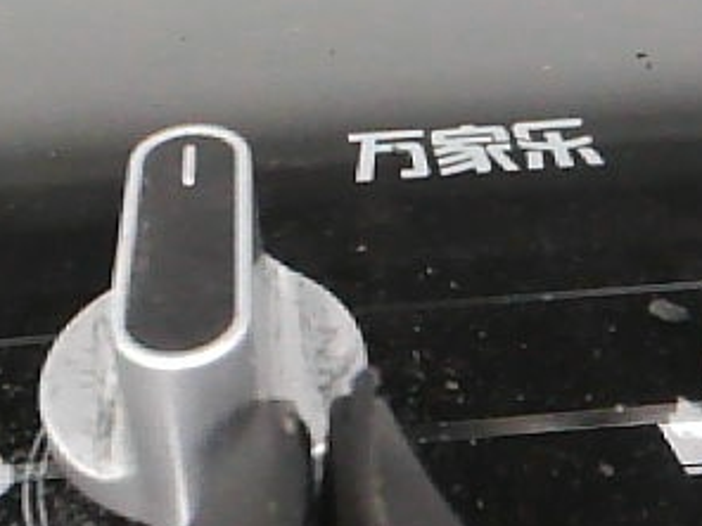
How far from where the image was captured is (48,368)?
0.492 ft

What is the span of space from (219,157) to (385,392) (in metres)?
0.045

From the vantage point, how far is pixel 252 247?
0.471 feet

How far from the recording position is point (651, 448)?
168 millimetres

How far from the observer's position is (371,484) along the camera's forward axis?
8.6 centimetres

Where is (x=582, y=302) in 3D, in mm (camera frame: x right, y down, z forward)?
(37, 6, 191)

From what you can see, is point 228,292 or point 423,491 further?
point 228,292

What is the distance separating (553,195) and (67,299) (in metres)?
0.087

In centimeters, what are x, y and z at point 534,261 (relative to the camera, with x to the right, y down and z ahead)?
(3.1, 0.0, 19.8)

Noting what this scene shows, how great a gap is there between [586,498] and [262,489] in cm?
8.6

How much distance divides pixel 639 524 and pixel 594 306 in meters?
0.041

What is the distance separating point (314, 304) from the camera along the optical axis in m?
0.160

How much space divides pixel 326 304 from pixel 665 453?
5.2 centimetres

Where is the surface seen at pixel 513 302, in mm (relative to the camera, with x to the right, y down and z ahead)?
(26, 6, 190)

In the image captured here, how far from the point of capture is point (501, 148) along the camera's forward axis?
8.81 inches

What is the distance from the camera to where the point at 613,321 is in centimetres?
18.8

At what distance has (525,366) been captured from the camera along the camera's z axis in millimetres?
180

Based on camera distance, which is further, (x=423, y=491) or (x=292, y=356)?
(x=292, y=356)

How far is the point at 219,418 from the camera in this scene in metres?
0.133
